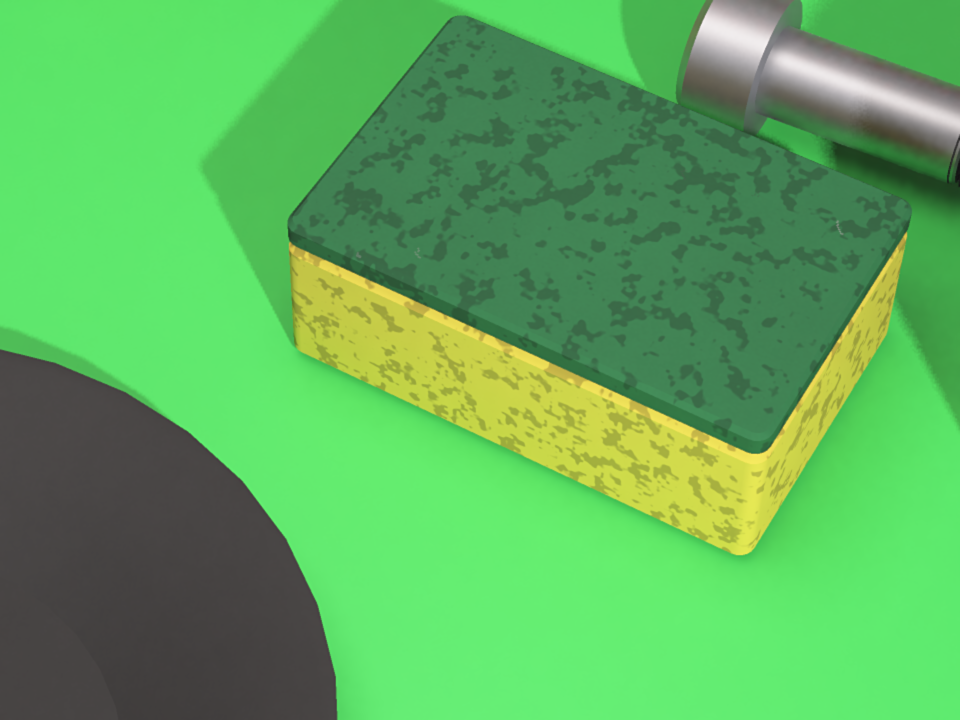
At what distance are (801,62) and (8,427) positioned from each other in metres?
0.178

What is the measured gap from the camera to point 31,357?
545 millimetres

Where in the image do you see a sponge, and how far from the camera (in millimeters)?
(597, 279), 533 millimeters

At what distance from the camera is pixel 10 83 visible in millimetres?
615

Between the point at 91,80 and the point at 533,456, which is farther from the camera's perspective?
the point at 91,80

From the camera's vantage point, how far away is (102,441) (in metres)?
0.537

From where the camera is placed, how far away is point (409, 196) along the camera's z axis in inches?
21.46

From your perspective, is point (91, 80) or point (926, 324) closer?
point (926, 324)

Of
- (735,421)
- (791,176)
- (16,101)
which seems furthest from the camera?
(16,101)

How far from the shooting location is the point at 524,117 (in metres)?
0.558

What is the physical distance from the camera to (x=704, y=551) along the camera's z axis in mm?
544

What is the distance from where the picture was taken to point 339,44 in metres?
0.624

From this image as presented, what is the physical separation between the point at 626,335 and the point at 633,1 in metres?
0.131

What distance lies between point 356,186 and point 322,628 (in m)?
0.089

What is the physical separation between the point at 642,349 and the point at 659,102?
61 millimetres

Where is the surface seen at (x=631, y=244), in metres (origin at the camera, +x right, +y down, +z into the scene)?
(0.028, -0.022, 0.539)

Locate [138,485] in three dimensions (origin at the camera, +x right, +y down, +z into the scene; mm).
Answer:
(-63, 23, 532)

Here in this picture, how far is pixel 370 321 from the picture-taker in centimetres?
54.8
